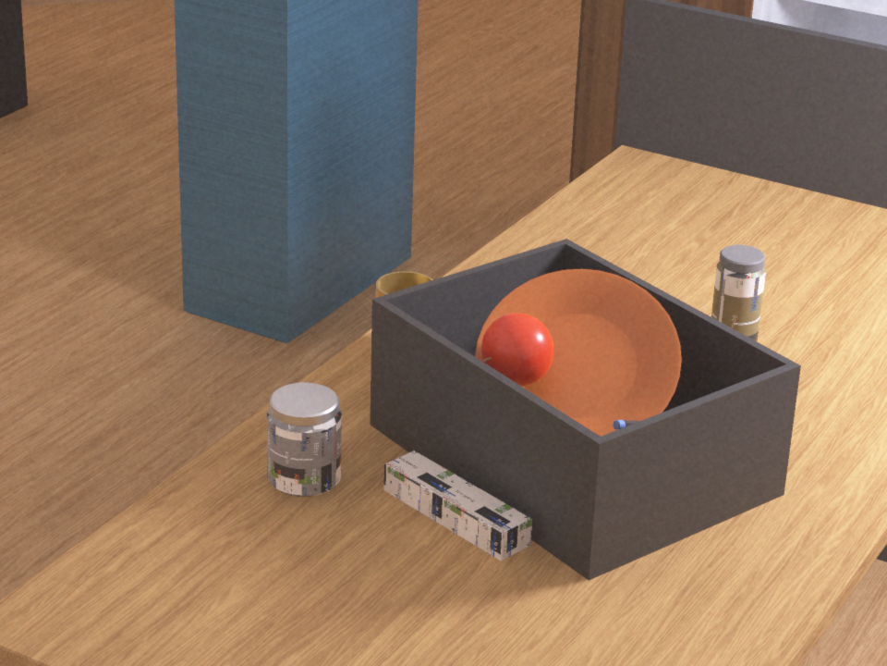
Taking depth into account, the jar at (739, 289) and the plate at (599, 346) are 0.3m apart.
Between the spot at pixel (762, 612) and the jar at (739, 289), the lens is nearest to the spot at pixel (762, 612).
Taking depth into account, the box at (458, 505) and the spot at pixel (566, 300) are 0.3m apart.
